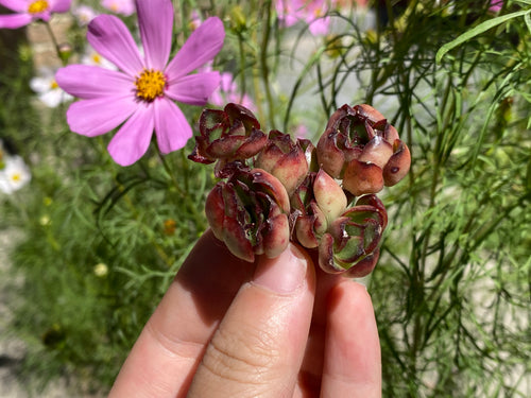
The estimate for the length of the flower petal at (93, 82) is three centimetres.
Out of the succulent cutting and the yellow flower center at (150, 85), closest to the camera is the succulent cutting.
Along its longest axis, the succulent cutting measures six centimetres.
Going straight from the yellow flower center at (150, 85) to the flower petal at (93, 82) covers two centimetres.
